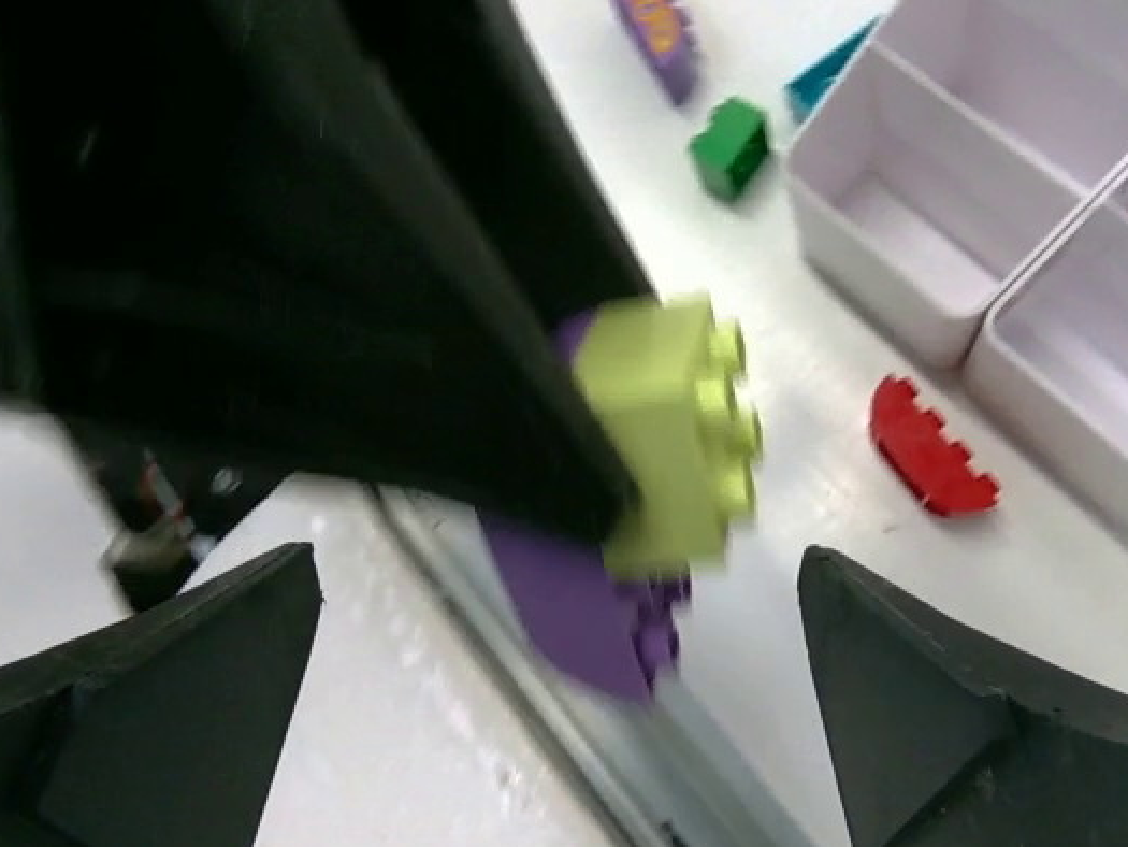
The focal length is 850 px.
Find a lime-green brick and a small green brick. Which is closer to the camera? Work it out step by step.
Lime-green brick: at (658, 366), depth: about 11.9 cm
Small green brick: at (729, 151), depth: about 36.6 cm
Depths: 11.9 < 36.6
Closer to the camera: lime-green brick
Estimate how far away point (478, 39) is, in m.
0.12
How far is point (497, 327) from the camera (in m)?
0.10
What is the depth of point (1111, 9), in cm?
26.4
